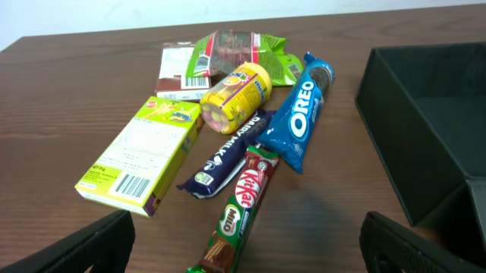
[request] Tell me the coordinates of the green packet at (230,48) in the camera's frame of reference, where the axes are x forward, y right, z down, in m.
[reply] (0.397, -0.024, -0.144)
